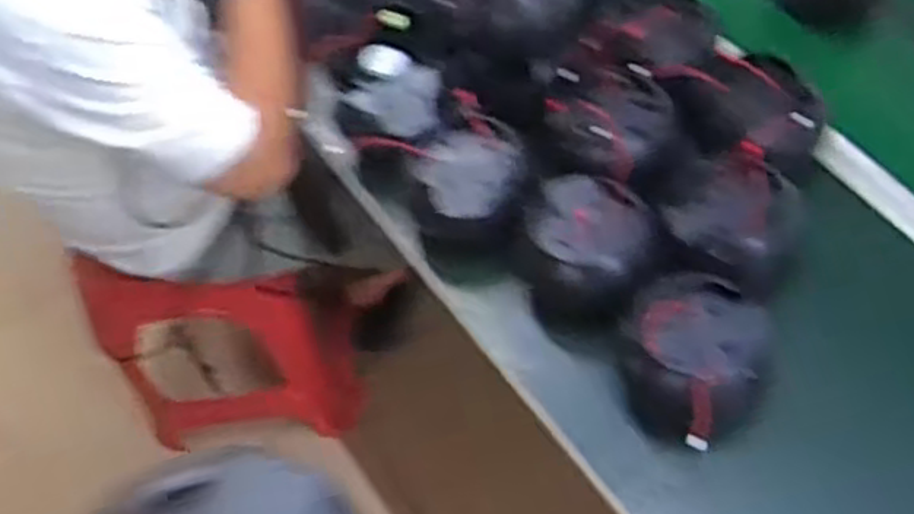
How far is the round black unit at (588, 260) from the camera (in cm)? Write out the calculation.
Endpoints: (586, 174), (586, 329)
True size ≈ 14.4 cm
Size in pixels = 329 − 174 = 155 px
Focal length ≈ 960 px
Distance from the camera = focal length × true size ÷ size in pixels = 960 × 14.4 ÷ 155 = 89.2 cm
